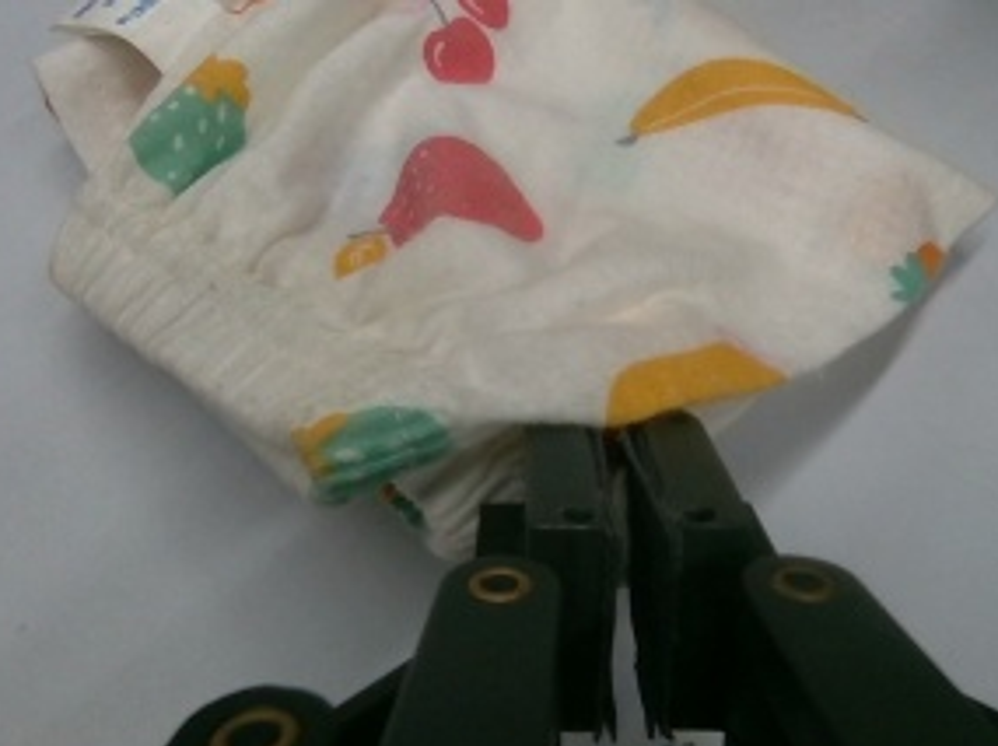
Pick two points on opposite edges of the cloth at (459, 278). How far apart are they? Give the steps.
True span ≈ 14.1 cm
Opposite edges: (54, 278), (936, 278)
Span in pixels = 936 − 54 = 882 px
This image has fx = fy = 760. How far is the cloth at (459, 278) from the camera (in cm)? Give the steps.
Distance from the camera = focal length × true span / span in pixels = 760 × 14.1 / 882 = 12.1 cm
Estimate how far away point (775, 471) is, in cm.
13.3
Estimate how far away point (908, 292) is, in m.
0.124
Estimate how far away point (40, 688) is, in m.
0.110
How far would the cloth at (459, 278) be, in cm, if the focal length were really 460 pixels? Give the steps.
Distance from the camera = focal length × true span / span in pixels = 460 × 14.1 / 882 = 7.4 cm
